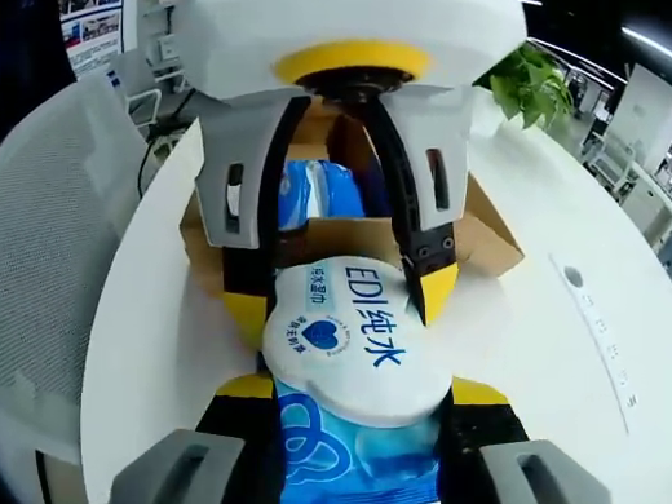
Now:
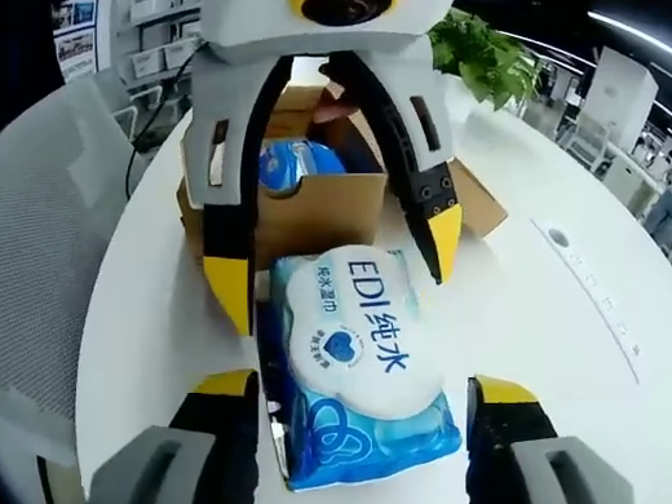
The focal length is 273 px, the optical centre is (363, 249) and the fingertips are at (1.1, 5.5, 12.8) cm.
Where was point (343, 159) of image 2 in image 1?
[360, 183]
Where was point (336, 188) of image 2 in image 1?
[342, 228]
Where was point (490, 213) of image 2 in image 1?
[506, 256]
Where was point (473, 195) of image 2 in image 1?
[488, 242]
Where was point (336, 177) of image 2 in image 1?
[343, 220]
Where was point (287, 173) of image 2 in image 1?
[298, 202]
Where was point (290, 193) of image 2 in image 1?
[298, 230]
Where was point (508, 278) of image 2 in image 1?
[515, 321]
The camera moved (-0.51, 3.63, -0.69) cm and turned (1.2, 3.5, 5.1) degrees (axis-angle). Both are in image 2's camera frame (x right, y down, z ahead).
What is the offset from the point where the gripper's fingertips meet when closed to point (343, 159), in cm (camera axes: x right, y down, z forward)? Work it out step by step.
Match in image 1: (360, 183)
Lens distortion: too large to triangulate
Estimated depth: about 28.3 cm
Right of the camera: about -2.1 cm
Down from the camera: about -9.8 cm
From the fingertips = (right, down, depth) - fingertips = (-2.1, -9.8, 28.3) - (1.1, 5.5, 12.8) = (-3.2, -15.3, 15.5) cm
Would closing now pinch that exact spot? no
